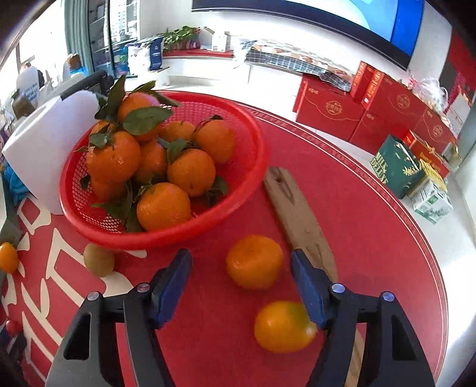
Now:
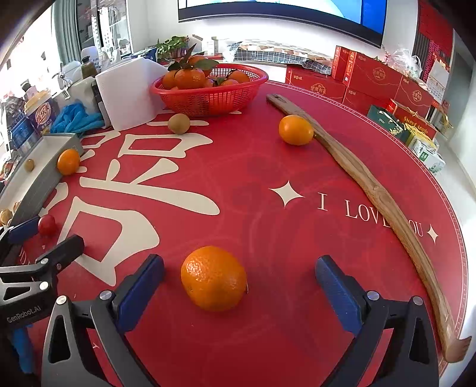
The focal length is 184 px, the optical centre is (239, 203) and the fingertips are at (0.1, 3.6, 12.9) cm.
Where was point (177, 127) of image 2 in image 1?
[93, 269]
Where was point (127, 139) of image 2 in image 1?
[54, 242]
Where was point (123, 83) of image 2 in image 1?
[32, 152]
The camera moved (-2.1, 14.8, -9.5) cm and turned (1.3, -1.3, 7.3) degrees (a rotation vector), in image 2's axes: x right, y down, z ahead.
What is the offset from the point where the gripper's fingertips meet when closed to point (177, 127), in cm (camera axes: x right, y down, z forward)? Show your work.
Same point in image 1: (93, 269)
Lens distortion: too large to triangulate
Depth: about 18.9 cm
Right of the camera: about -7.2 cm
Down from the camera: about -8.7 cm
From the fingertips = (right, down, depth) - fingertips = (-7.2, -8.7, 18.9) - (0.1, 3.6, 12.9) = (-7.3, -12.3, 6.0) cm
Between the fingers? no
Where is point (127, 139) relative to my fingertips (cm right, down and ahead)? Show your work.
Same point in image 1: (54, 242)
Lens distortion: too large to triangulate
Depth: about 20.3 cm
Right of the camera: about -15.1 cm
Down from the camera: about -8.6 cm
From the fingertips = (right, down, depth) - fingertips = (-15.1, -8.6, 20.3) - (0.1, 3.6, 12.9) = (-15.2, -12.2, 7.4) cm
Between the fingers? no
